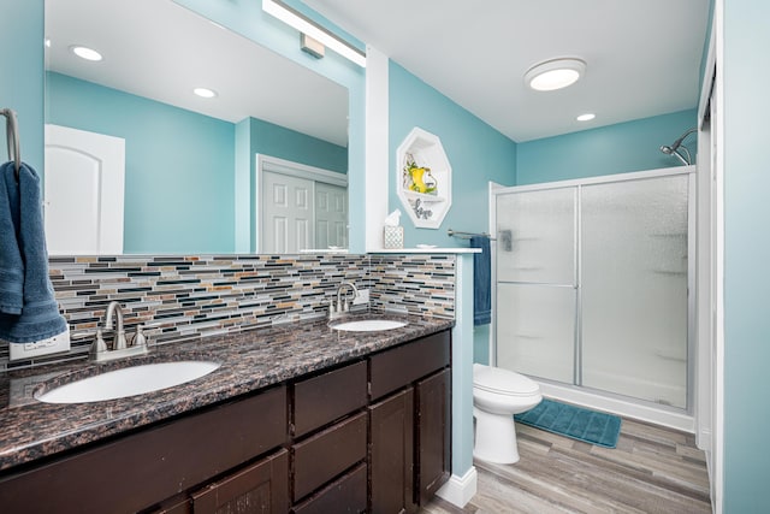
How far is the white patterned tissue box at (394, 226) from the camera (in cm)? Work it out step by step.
Edge pixels: (394, 209), (394, 249)
True span: about 23.1 cm
Apparent span = 249 - 209 = 40 px
Focal length: about 360 px
Distance from the camera = focal length * true span / apparent span = 360 * 23.1 / 40 = 207.9 cm
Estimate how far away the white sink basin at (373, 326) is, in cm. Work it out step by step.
Edge pixels: (330, 325), (406, 325)
True span: about 38.2 cm
Apparent span = 406 - 330 = 76 px
Distance from the camera = focal length * true span / apparent span = 360 * 38.2 / 76 = 180.9 cm
